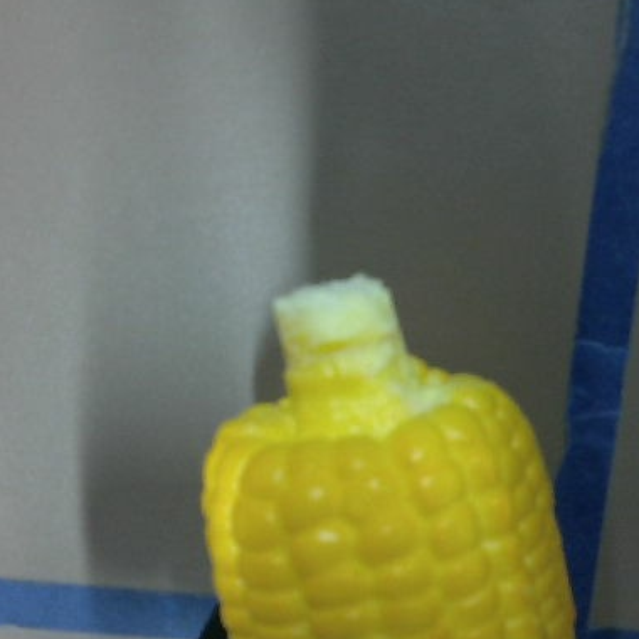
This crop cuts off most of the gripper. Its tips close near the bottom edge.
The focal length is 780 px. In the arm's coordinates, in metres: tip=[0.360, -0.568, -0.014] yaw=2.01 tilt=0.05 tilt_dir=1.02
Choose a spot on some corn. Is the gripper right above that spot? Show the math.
Corn: at (384, 542)
Spot straight below the gripper: (492, 613)
Gap right in the image ≈ -0.019 m
Gap up in the image ≈ 0.040 m
Image right, in the arm's axes = (cos(yaw), sin(yaw)) = (cos(2.01), sin(2.01)) = (-0.425, 0.905)
Image up, in the arm's axes = (-sin(yaw), cos(yaw)) = (-0.905, -0.425)
Move = gap right × image right + gap up × image up = -0.019 × (-0.425, 0.905) + 0.040 × (-0.905, -0.425) = (-0.028, -0.034) m
New position = tip + move = (0.360, -0.568) + (-0.028, -0.034) = (0.332, -0.602) m
Distance to move = √((-0.028)² + (-0.034)²) = 0.044 m
Lined up (within 0.02 m)? 0.044 ≥ 0.02, so no
